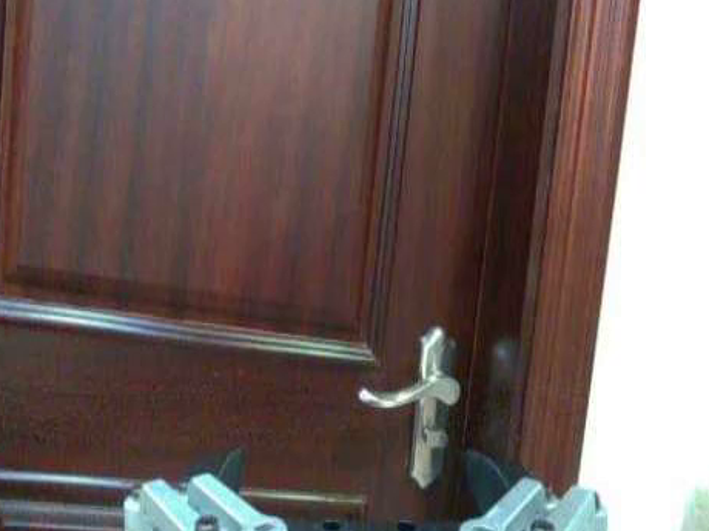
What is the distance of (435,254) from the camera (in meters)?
0.604

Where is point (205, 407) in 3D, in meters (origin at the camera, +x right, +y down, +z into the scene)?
(-0.166, 0.118, 0.548)

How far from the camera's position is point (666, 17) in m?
0.551

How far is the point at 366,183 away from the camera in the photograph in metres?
0.584

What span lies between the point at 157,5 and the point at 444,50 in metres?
0.319

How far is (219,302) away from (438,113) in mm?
301

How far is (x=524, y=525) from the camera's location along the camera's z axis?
13.9cm

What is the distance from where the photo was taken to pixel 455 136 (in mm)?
604

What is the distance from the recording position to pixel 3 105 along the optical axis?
0.498 metres

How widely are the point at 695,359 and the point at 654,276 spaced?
92mm

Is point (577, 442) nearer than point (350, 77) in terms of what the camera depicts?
Yes

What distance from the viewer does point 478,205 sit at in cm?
61.0

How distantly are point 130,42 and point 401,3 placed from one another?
0.298 m

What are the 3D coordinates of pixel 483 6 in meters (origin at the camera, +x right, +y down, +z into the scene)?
(0.150, -0.226, 0.605)

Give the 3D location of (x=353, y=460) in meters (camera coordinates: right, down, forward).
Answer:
(-0.001, 0.174, 0.587)

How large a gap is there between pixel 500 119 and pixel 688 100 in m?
0.193

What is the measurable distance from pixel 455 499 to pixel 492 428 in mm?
99

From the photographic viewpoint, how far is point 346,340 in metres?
0.586

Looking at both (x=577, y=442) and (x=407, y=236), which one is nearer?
(x=577, y=442)

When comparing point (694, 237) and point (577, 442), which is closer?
point (577, 442)

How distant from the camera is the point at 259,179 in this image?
22.01 inches
